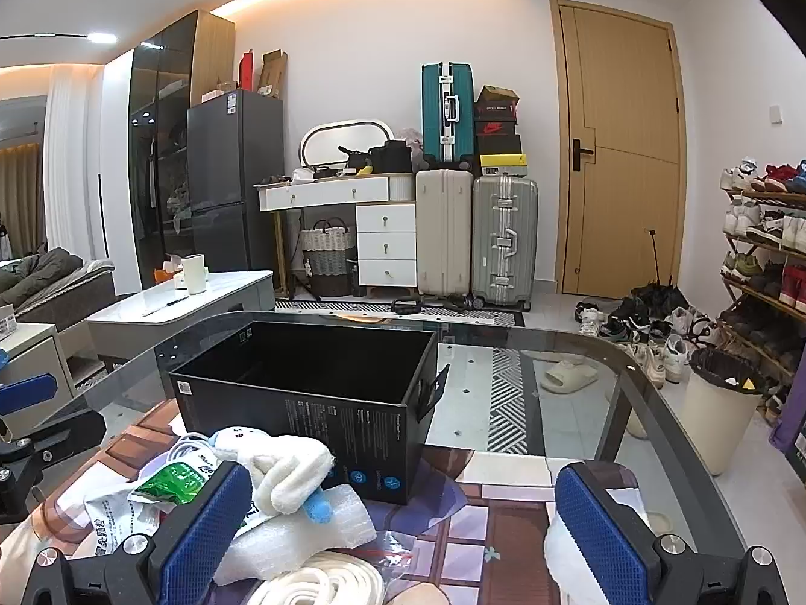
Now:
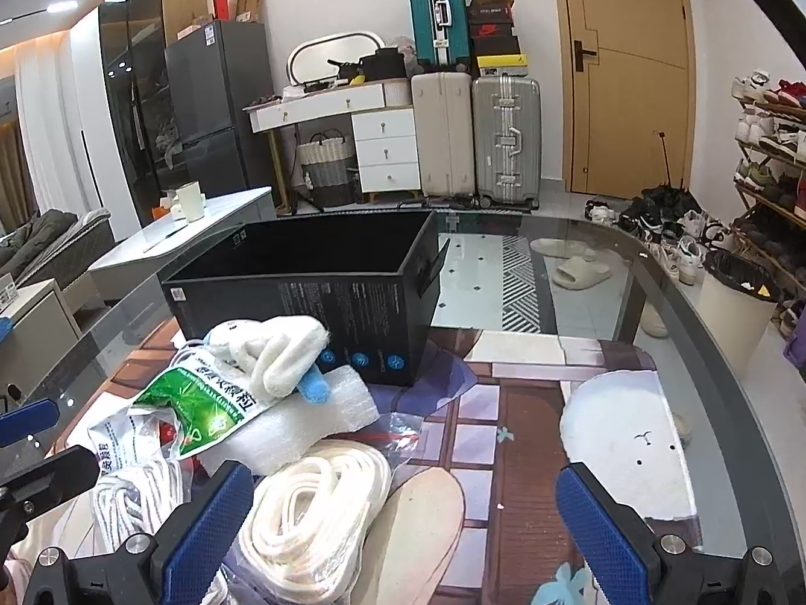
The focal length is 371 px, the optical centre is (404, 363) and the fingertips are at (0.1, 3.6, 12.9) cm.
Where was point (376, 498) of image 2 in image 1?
out of view
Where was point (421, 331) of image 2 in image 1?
[416, 450]
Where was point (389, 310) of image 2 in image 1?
[390, 437]
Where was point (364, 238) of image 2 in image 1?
[368, 359]
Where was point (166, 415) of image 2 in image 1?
[167, 507]
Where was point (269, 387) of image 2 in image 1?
[275, 504]
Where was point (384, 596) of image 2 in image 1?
out of view
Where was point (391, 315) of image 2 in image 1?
[391, 441]
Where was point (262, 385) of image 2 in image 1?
[269, 500]
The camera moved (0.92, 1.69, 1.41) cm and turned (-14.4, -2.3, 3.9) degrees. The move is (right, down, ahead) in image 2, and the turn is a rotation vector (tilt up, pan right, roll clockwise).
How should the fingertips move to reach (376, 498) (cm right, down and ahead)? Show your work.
In image 1: out of view, so can't triangulate
Estimated depth ≈ 15.0 cm
Right of the camera ≈ -1.2 cm
Down from the camera ≈ 5.7 cm
From the fingertips = (right, down, depth) - fingertips = (-1.2, 5.7, 15.0) - (0.1, 3.6, 12.9) = (-1.3, 2.1, 2.1) cm
Is that point where the fingertips would close? no
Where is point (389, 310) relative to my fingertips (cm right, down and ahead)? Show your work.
In image 1: (390, 437)
Lens distortion: small
With the camera's turn undone = (390, 437) rotated by (14.4, 2.3, -3.9) degrees = (407, 343)
Shift in y = 343 - 310 = 33 px
Pixels from centre = 343 - 363 = -20 px
Depth = (focal length · move down - pixels from centre · move ahead) / shift = (371 · 1.69 - (-20) · 1.41) / 33 = (626.99 - (-28.2)) / 33 = 655.19 / 33 = 19.9 cm
Right of the camera = (x - centre x) · depth / focal length = (389 - 404) · 19.9 / 371 = -0.8 cm
Down from the camera = (y - centre y) · depth / focal length = (310 - 363) · 19.9 / 371 = -2.8 cm
From the fingertips = (right, down, depth) - fingertips = (-0.8, -2.8, 19.9) - (0.1, 3.6, 12.9) = (-0.9, -6.4, 7.0) cm
Is that point where the fingertips would close? no
